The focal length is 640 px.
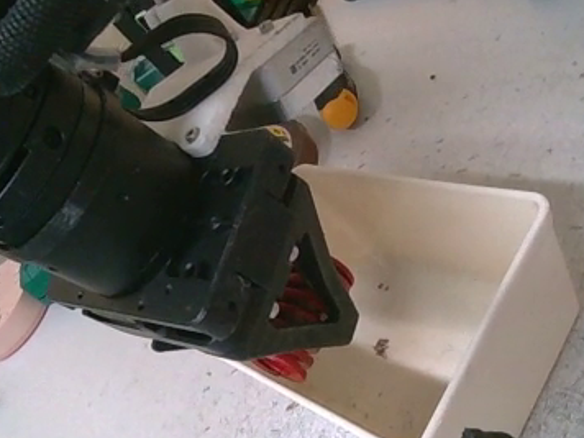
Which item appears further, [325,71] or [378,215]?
[378,215]

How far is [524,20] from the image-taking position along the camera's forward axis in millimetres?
409

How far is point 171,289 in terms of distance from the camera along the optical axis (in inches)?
7.69

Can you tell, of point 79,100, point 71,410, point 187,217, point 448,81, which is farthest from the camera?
point 71,410

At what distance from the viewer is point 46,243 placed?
0.180m

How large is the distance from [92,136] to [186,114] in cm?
4.9

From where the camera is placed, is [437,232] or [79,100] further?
[437,232]

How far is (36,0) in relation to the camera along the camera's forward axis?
0.426 feet

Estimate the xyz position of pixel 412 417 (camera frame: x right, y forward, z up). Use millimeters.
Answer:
(55, 292, -92)

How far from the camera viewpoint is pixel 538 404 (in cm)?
26.7

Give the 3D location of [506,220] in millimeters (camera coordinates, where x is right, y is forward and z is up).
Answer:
(86, 262, -1)

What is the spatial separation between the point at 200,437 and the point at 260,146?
0.743ft

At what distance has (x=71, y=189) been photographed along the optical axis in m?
0.176

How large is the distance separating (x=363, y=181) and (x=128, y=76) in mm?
467

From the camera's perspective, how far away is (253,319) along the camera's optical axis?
198 mm

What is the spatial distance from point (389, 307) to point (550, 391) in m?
0.094

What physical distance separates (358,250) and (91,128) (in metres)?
0.219

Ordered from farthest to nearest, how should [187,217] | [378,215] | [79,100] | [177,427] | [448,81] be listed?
[448,81] → [177,427] → [378,215] → [187,217] → [79,100]

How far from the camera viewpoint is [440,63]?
0.434 m

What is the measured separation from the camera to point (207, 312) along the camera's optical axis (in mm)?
181

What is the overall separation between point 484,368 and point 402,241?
118 millimetres

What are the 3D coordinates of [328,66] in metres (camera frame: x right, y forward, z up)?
(0.014, 0.251, 0.059)

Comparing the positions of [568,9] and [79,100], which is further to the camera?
[568,9]
